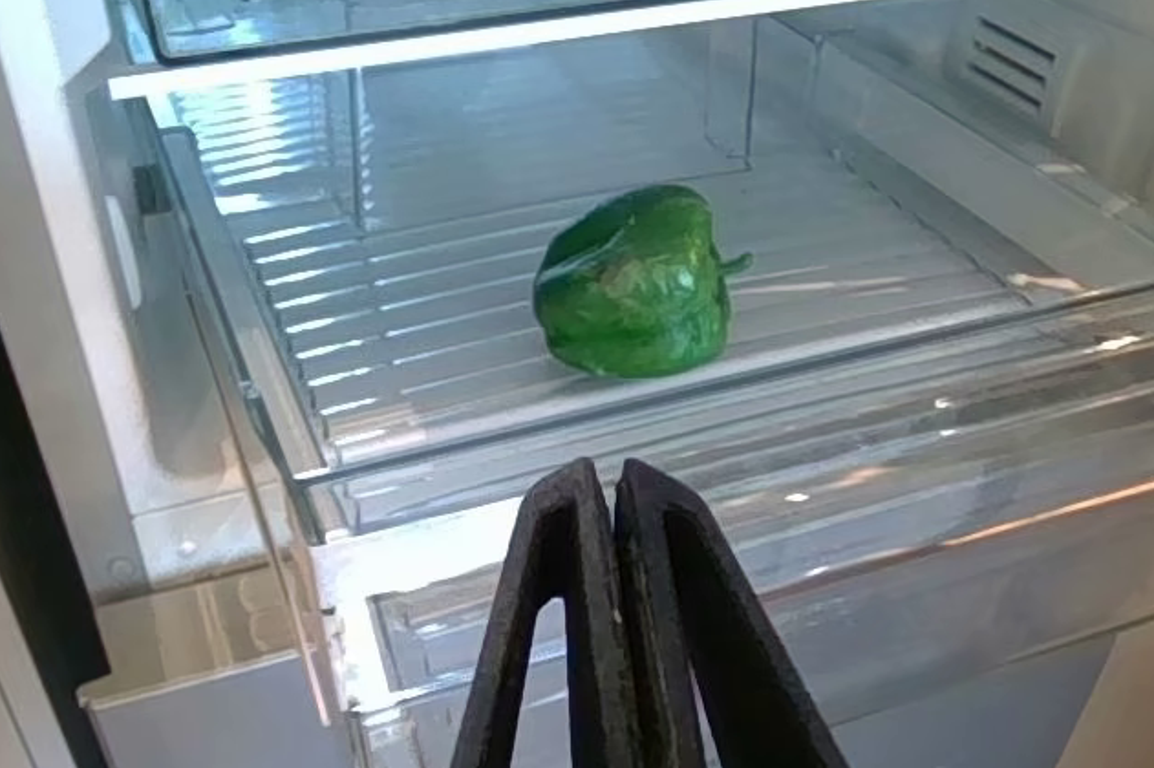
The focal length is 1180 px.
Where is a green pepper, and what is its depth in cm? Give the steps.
Pixel: (631, 306)
Edges: (545, 252), (729, 306)
Size in the image = √((729 − 545)² + (306 − 252)²) = 192 px
Actual size ≈ 8.5 cm
Distance = focal length × actual size ÷ size in the image = 1180 × 8.5 ÷ 192 = 52.2 cm
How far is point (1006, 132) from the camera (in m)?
0.592
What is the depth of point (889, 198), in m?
0.623
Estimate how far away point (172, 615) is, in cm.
50.8
